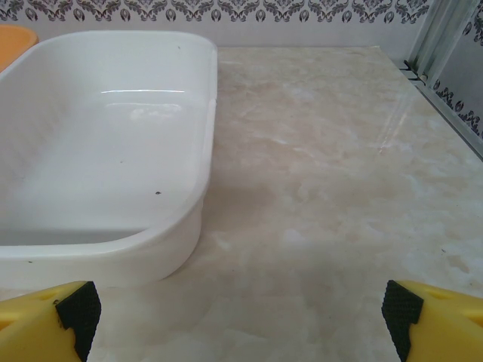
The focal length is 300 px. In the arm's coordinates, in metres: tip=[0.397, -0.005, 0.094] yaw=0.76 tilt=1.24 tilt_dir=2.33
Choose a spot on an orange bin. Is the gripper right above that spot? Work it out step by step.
Orange bin: at (17, 39)
Spot straight below the gripper: below the image
Offset right in the image ≈ -0.217 m
Offset up in the image ≈ 0.262 m
Image right, in the arm's axes = (cos(yaw), sin(yaw)) = (cos(0.76), sin(0.76)) = (0.725, 0.689)
Image up, in the arm's axes = (-sin(yaw), cos(yaw)) = (-0.689, 0.725)
Move = offset right · image right + offset up · image up = -0.217 · (0.725, 0.689) + 0.262 · (-0.689, 0.725) = (-0.338, 0.040) m
New position = tip + move = (0.397, -0.005) + (-0.338, 0.040) = (0.059, 0.035) m
Length of the move = √((-0.338)² + 0.040²) = 0.340 m
Lined up (within 0.02 m)? 0.340 ≥ 0.02, so no
